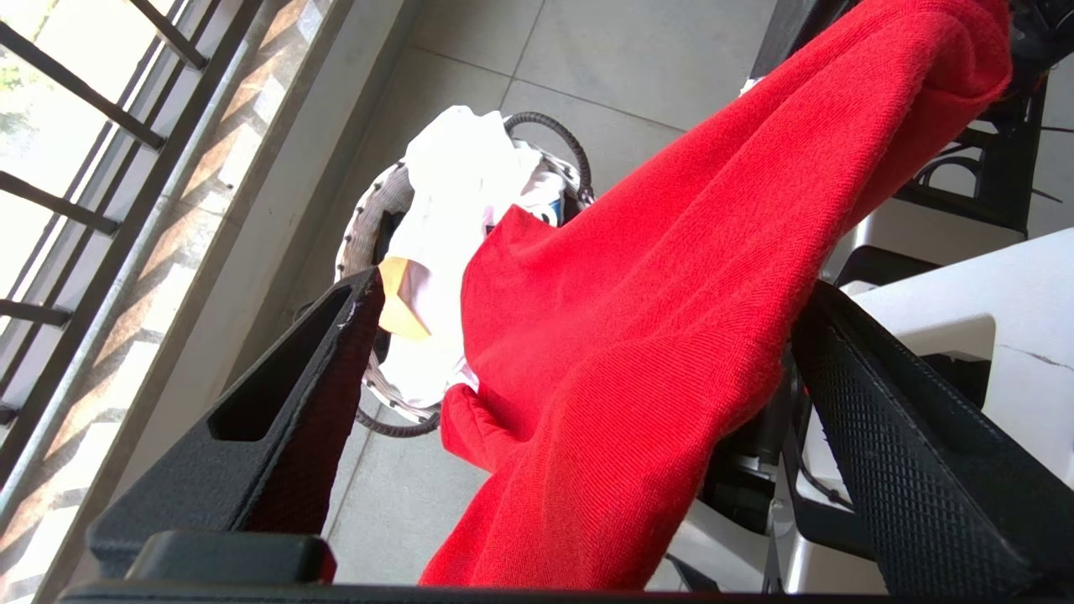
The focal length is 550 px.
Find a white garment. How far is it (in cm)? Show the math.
Location: (471, 170)
Endpoints: (391, 382), (503, 129)
Span in pixels = √((503 - 391)² + (382 - 129)²) = 277 px
Actual span ≈ 35.0 cm
Depth = focal length · actual span / span in pixels = 550 · 35.0 / 277 = 69.5 cm
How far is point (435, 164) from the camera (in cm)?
69.5
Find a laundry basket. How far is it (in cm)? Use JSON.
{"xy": [386, 200], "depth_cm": 72.8}
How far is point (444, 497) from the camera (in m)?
0.963
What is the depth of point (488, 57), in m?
1.136
